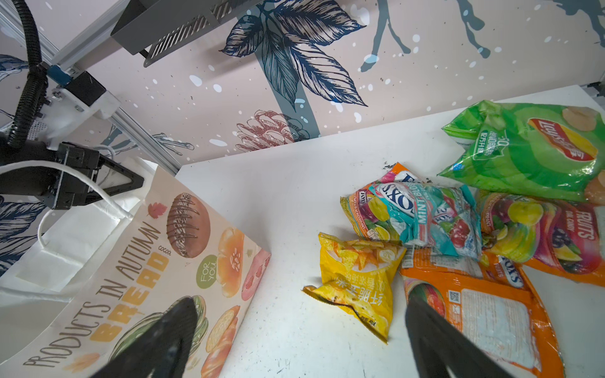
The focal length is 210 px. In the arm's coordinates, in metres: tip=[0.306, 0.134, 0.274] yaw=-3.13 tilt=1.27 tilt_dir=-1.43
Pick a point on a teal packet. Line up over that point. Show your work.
Teal packet: at (432, 213)
Spot straight below the gripper: (380, 371)
Offset right in the picture ≈ 0.112 m
Offset up in the picture ≈ 0.133 m
Picture right, in the arm's axes = (cos(yaw), sin(yaw)) = (cos(-3.13), sin(-3.13)) = (-1.000, -0.012)
Picture up, in the arm's axes = (-sin(yaw), cos(yaw)) = (0.012, -1.000)
Move = offset right × picture right + offset up × picture up = 0.112 × (-1.000, -0.012) + 0.133 × (0.012, -1.000) = (-0.110, -0.134) m
Target = tip + move = (0.306, 0.134) + (-0.110, -0.134) = (0.196, 0.000) m
Distance to move = √((-0.110)² + (-0.134)²) = 0.173 m
Lined up before the move (within 0.02 m)? 0.173 ≥ 0.02, so no
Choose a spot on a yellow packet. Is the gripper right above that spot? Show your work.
Yellow packet: at (360, 281)
Spot straight below the gripper: (380, 371)
Offset right in the picture ≈ 0.002 m
Offset up in the picture ≈ 0.087 m
Picture right, in the arm's axes = (cos(yaw), sin(yaw)) = (cos(-3.13), sin(-3.13)) = (-1.000, -0.012)
Picture up, in the arm's axes = (-sin(yaw), cos(yaw)) = (0.012, -1.000)
Move = offset right × picture right + offset up × picture up = 0.002 × (-1.000, -0.012) + 0.087 × (0.012, -1.000) = (-0.001, -0.087) m
Target = tip + move = (0.306, 0.134) + (-0.001, -0.087) = (0.305, 0.047) m
Distance to move = √((-0.001)² + (-0.087)²) = 0.087 m
Lined up (within 0.02 m)? 0.087 ≥ 0.02, so no
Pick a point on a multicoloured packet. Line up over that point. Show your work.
Multicoloured packet: at (539, 235)
Spot straight below the gripper: (380, 371)
Offset right in the picture ≈ 0.208 m
Offset up in the picture ≈ 0.097 m
Picture right, in the arm's axes = (cos(yaw), sin(yaw)) = (cos(-3.13), sin(-3.13)) = (-1.000, -0.012)
Picture up, in the arm's axes = (-sin(yaw), cos(yaw)) = (0.012, -1.000)
Move = offset right × picture right + offset up × picture up = 0.208 × (-1.000, -0.012) + 0.097 × (0.012, -1.000) = (-0.207, -0.099) m
Target = tip + move = (0.306, 0.134) + (-0.207, -0.099) = (0.099, 0.035) m
Distance to move = √((-0.207)² + (-0.099)²) = 0.229 m
Lined up before the move (within 0.02 m)? 0.229 ≥ 0.02, so no
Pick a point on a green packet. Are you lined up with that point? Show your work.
Green packet: at (530, 153)
Spot straight below the gripper: (380, 371)
Offset right in the picture ≈ 0.248 m
Offset up in the picture ≈ 0.184 m
Picture right, in the arm's axes = (cos(yaw), sin(yaw)) = (cos(-3.13), sin(-3.13)) = (-1.000, -0.012)
Picture up, in the arm's axes = (-sin(yaw), cos(yaw)) = (0.012, -1.000)
Move = offset right × picture right + offset up × picture up = 0.248 × (-1.000, -0.012) + 0.184 × (0.012, -1.000) = (-0.246, -0.187) m
Target = tip + move = (0.306, 0.134) + (-0.246, -0.187) = (0.060, -0.053) m
Distance to move = √((-0.246)² + (-0.187)²) = 0.309 m
Lined up (within 0.02 m)? 0.309 ≥ 0.02, so no
